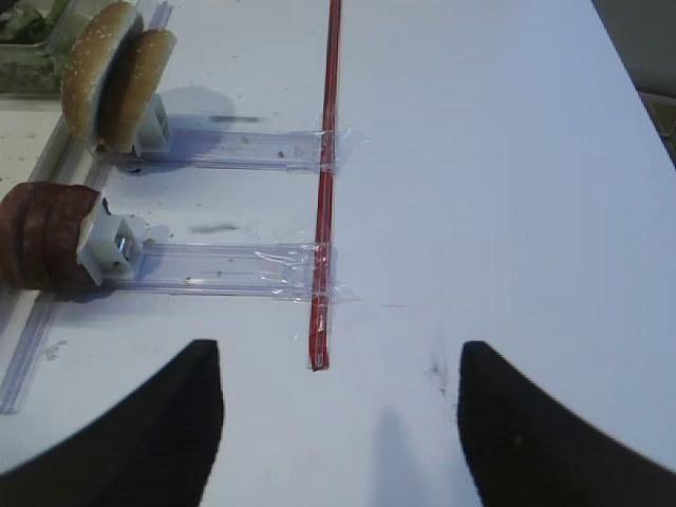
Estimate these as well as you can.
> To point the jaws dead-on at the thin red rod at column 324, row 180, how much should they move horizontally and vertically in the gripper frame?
Left: 1.0 cm; down: 2.7 cm.
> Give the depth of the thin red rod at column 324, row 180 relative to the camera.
38.4 cm.
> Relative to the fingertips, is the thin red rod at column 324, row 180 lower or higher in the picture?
Higher.
